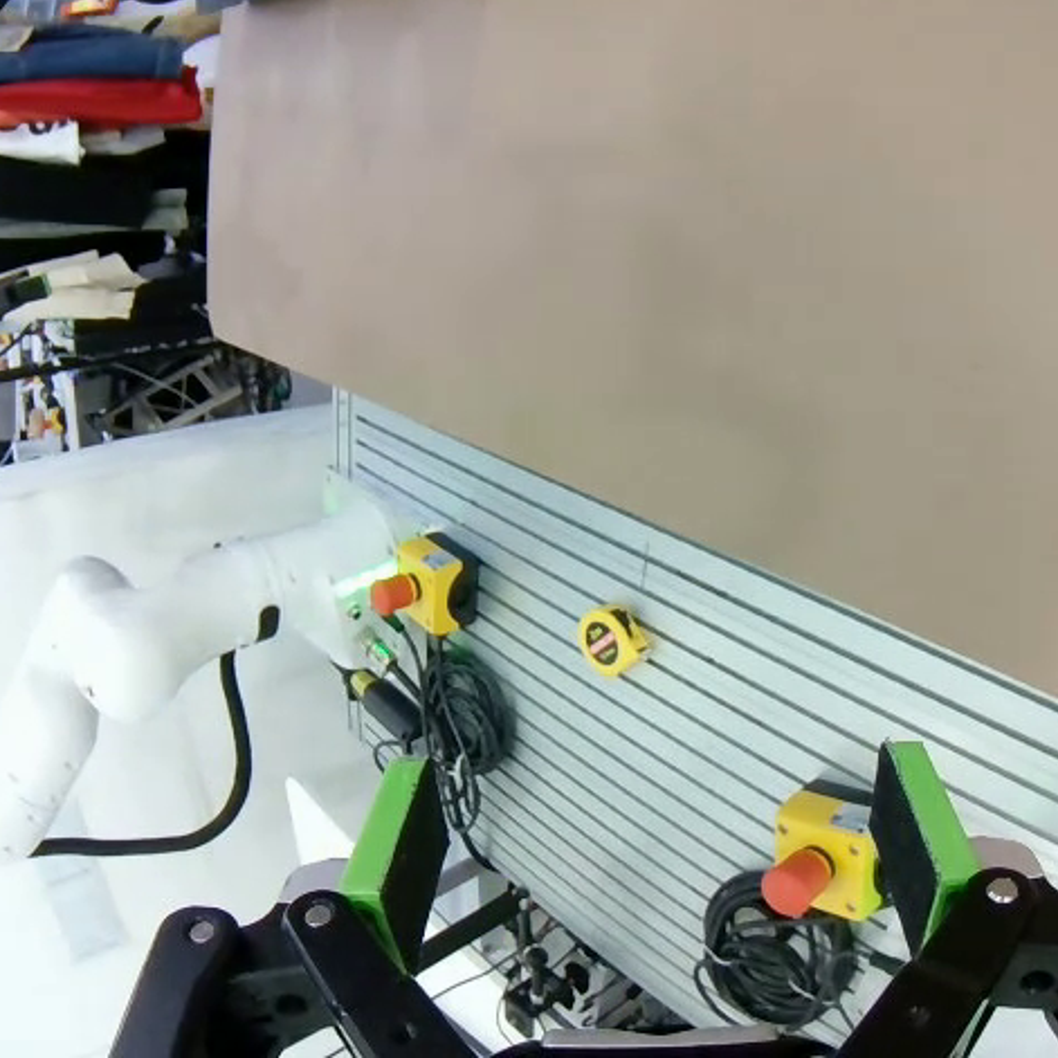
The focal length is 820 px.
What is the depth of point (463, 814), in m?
0.919
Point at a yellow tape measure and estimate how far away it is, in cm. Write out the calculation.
Pixel: (612, 636)
Opposite edges: (593, 611), (628, 666)
Size in pixels = √((628 − 593)² + (666 − 611)²) = 65 px
Physical size ≈ 5.5 cm
Depth = focal length × physical size ÷ size in pixels = 820 × 5.5 ÷ 65 = 69.4 cm
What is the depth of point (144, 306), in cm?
228.5
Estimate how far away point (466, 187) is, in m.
0.500
